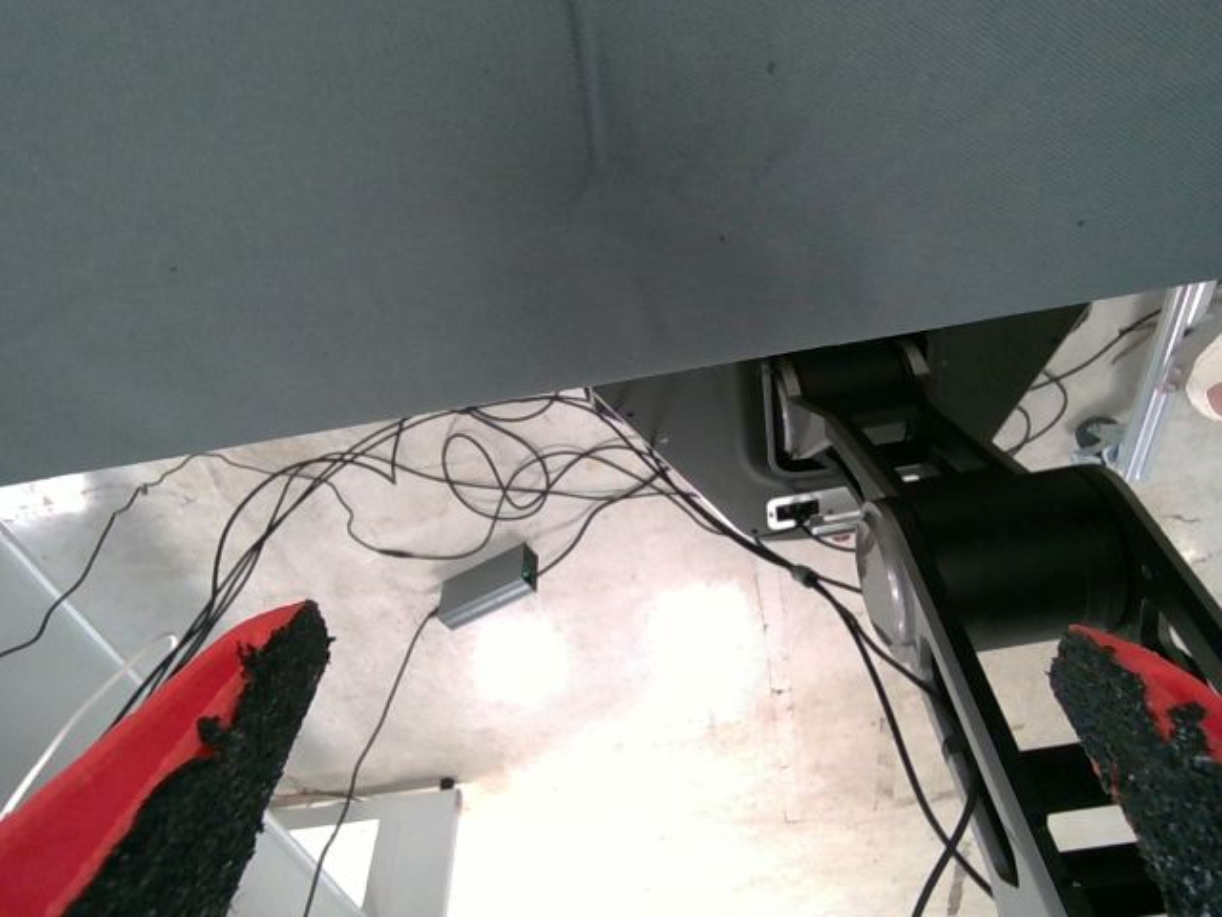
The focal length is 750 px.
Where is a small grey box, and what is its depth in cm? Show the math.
Pixel: (506, 577)
Opposite edges: (437, 610), (537, 562)
Apparent size = √((537 - 437)² + (610 - 562)²) = 111 px
Physical size ≈ 20.1 cm
Distance from the camera = focal length × physical size / apparent size = 750 × 20.1 / 111 = 135.8 cm
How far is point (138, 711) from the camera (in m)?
0.070
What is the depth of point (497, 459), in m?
1.215
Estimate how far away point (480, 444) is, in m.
1.197
